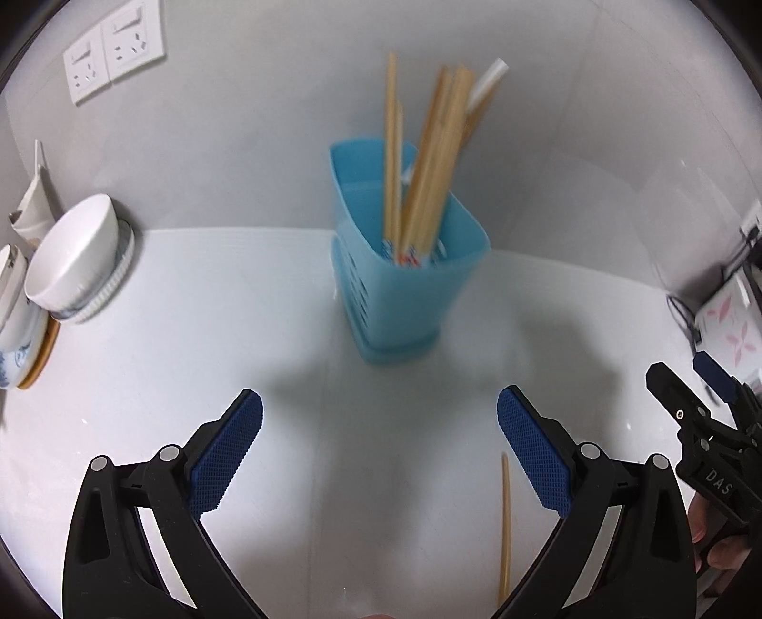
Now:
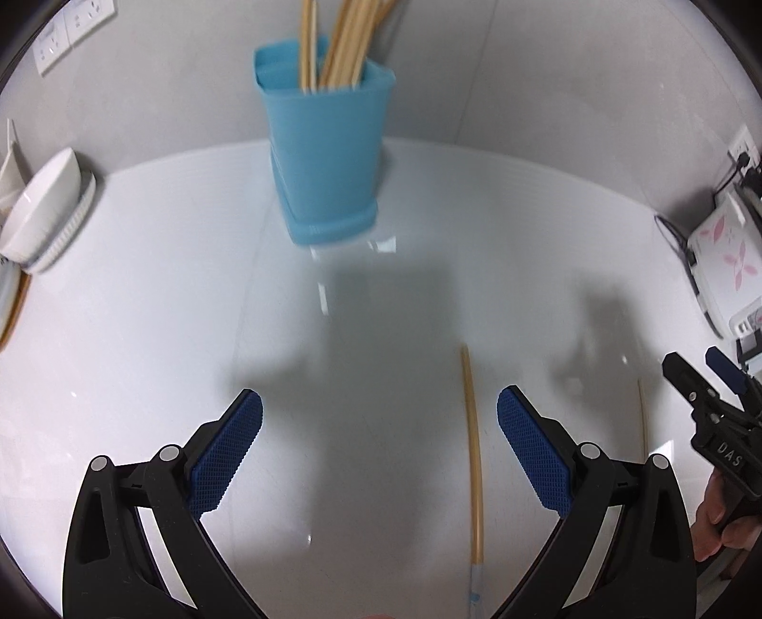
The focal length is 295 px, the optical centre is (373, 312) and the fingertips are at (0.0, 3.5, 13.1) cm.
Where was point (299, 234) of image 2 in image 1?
[369, 355]
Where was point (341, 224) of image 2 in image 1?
[407, 343]
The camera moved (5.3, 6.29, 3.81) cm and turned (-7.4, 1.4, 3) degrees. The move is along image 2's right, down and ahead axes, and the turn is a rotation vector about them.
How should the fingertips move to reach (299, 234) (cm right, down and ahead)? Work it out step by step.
Same point in image 1: (369, 355)
Lens distortion: small
Corrected for the turn = (369, 355) rotated by (7.4, -1.4, -3) degrees = (363, 317)
Disparity in y = 317 - 234 = 83 px
Pixels from centre = 317 - 312 = 5 px
Depth = (focal length * move down - pixels from centre * move ahead) / disparity = (295 * 6.29 - 5 * 3.81) / 83 = (1855.55 - 19.05) / 83 = 1836.5 / 83 = 22.1 cm
Right of the camera: about -5.9 cm
Down from the camera: about -6.2 cm
Offset = (right, down, depth) - fingertips = (-5.9, -6.2, 22.1) - (0.0, 3.5, 13.1) = (-5.9, -9.7, 9.0) cm
Between the fingers? no
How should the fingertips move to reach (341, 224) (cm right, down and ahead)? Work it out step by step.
Same point in image 1: (407, 343)
Lens distortion: small
Corrected for the turn = (407, 343) rotated by (7.4, -1.4, -3) degrees = (400, 303)
Disparity in y = 303 - 224 = 79 px
Pixels from centre = 303 - 312 = -9 px
Depth = (focal length * move down - pixels from centre * move ahead) / disparity = (295 * 6.29 - (-9) * 3.81) / 79 = (1855.55 - (-34.29)) / 79 = 1889.84 / 79 = 23.9 cm
Right of the camera: about -2.7 cm
Down from the camera: about -7.4 cm
Offset = (right, down, depth) - fingertips = (-2.7, -7.4, 23.9) - (0.0, 3.5, 13.1) = (-2.7, -10.9, 10.8) cm
Between the fingers? no
